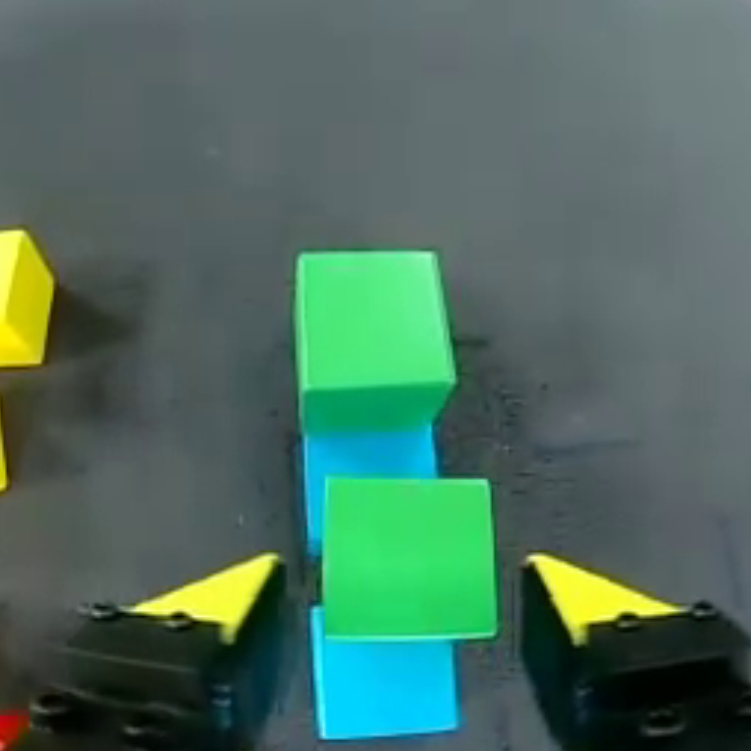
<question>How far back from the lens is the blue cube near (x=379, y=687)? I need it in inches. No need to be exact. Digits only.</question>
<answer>5</answer>
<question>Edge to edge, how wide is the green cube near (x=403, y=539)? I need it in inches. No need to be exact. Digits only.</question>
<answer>1</answer>
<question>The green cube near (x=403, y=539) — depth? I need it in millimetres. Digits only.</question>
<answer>102</answer>
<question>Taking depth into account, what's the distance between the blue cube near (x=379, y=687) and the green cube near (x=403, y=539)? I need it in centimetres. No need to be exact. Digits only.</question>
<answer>4</answer>
